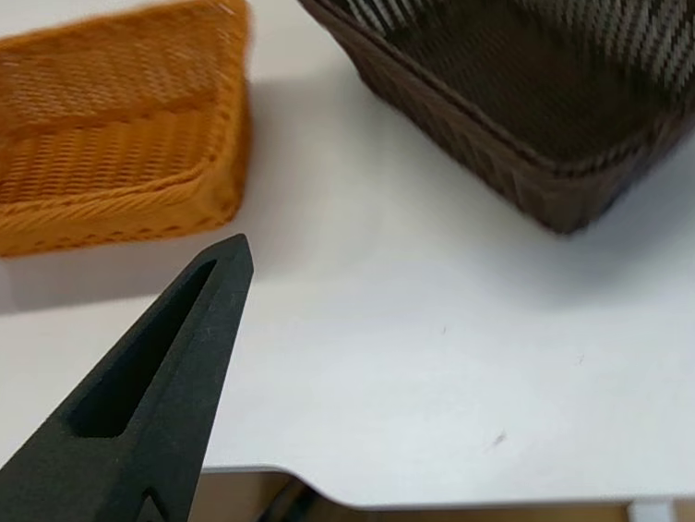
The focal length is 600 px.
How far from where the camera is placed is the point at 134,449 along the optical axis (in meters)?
0.079

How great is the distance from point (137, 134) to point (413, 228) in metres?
0.289

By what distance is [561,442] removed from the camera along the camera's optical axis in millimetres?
381

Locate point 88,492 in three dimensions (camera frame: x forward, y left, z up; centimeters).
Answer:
(7.2, 3.2, -2.9)

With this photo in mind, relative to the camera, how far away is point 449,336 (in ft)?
1.418

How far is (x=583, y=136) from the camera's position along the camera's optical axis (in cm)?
52.8

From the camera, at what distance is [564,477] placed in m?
0.368

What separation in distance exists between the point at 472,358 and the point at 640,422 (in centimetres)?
12.1

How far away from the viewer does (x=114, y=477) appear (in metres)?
0.075

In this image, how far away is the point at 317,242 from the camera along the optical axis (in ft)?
1.610

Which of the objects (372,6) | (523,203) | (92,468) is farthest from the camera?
(372,6)

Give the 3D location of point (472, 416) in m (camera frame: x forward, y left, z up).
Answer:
(0.397, -0.085, -0.105)

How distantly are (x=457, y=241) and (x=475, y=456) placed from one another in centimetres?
17.4

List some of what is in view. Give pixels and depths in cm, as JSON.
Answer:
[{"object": "orange basket", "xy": [57, 119], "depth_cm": 58.9}, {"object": "dark brown basket", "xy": [547, 78], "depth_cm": 57.0}]

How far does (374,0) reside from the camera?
0.584 m

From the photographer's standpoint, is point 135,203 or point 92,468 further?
point 135,203

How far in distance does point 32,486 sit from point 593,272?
1.463ft

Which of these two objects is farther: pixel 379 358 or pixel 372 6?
pixel 372 6
